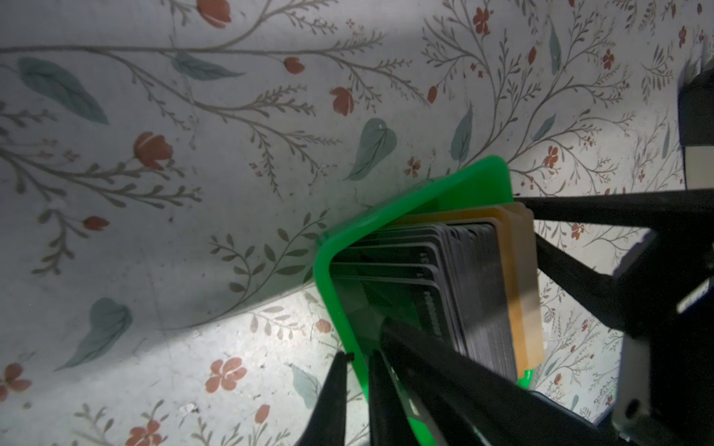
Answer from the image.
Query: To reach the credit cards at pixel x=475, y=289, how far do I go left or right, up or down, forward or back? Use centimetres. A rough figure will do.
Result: right 5, up 2, forward 2
